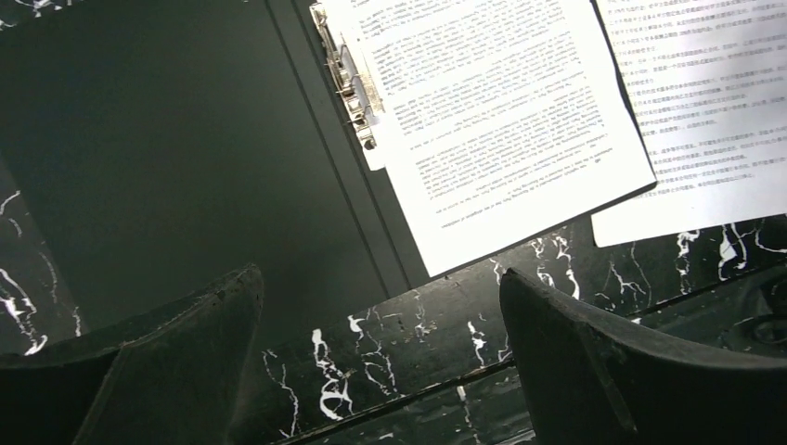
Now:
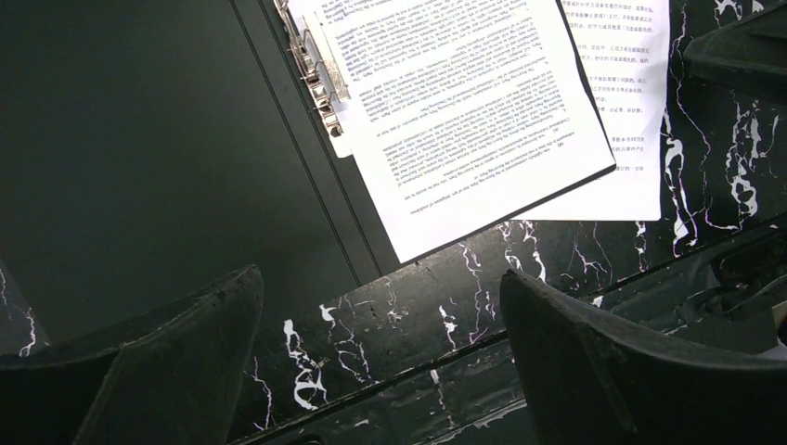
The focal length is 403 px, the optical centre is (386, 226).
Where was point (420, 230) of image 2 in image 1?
[451, 244]
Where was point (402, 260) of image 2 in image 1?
[431, 273]
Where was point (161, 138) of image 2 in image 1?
[202, 149]
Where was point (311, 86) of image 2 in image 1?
[346, 100]
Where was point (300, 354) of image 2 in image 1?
[327, 364]
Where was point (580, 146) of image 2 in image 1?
[618, 163]
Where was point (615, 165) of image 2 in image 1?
[656, 183]
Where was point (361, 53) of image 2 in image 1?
[396, 67]
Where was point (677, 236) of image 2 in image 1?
[724, 259]
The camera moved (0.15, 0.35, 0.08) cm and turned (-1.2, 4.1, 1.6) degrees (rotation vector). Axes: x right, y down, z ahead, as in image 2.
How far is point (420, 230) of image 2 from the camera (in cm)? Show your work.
Same point in image 1: (451, 244)
Lens distortion: small
Without the rotation = (451, 244) rotated by (1.2, -4.1, -1.6) degrees = (422, 234)
Parallax in y = 234 − 230 = 4 px, too small to triangulate
Depth ≈ 33.8 cm
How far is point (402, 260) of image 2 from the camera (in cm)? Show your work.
Same point in image 1: (431, 273)
Lens distortion: small
Without the rotation = (431, 273) rotated by (1.2, -4.1, -1.6) degrees = (403, 263)
Parallax in y = 263 − 260 = 3 px, too small to triangulate
Depth ≈ 34.0 cm
